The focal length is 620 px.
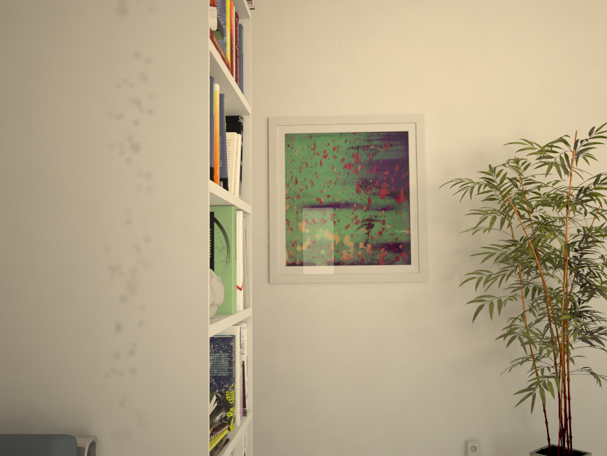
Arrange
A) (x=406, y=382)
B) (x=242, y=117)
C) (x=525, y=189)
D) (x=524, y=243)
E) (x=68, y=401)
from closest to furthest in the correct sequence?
(x=68, y=401) → (x=242, y=117) → (x=524, y=243) → (x=525, y=189) → (x=406, y=382)

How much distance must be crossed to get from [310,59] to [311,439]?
1.99m

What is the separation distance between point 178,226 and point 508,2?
252 centimetres

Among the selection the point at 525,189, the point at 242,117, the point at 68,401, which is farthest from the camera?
the point at 525,189

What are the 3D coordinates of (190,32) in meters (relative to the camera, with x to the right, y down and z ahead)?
(-0.28, -0.49, 1.55)

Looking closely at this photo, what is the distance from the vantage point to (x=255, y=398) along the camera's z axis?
321cm

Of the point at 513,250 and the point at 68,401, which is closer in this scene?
the point at 68,401

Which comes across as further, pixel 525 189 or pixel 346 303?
pixel 346 303

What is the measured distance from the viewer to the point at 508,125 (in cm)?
321

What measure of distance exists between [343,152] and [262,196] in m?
0.48

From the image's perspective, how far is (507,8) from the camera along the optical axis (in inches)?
128

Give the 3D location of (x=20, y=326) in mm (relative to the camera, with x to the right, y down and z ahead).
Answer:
(-687, 240, 1529)

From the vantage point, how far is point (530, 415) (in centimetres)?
312

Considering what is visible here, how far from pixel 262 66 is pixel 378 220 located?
103 centimetres

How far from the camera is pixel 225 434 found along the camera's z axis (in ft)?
5.79

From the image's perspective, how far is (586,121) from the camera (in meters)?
3.19

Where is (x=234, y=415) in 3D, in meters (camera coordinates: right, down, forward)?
(-0.21, 0.58, 1.92)

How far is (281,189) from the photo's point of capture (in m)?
3.26

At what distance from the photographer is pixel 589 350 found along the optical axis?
10.2 feet

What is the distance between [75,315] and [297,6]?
2342 mm

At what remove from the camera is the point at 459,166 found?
10.6 feet

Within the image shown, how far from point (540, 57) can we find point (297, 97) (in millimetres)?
1300

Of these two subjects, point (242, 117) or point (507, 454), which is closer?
point (242, 117)
